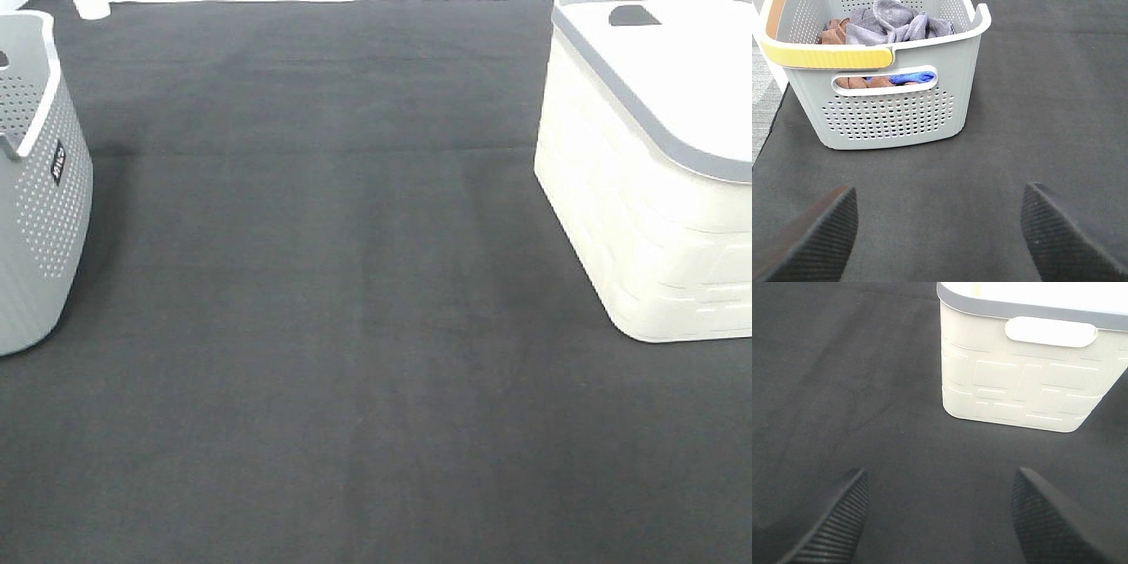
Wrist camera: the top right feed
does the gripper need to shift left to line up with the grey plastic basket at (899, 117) Yes.
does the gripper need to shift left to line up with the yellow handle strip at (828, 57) Yes.
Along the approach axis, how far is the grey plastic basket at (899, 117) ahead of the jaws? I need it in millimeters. Something like 270 millimeters.
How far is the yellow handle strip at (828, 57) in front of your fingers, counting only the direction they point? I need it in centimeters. 20.2 centimeters in the pointing direction.
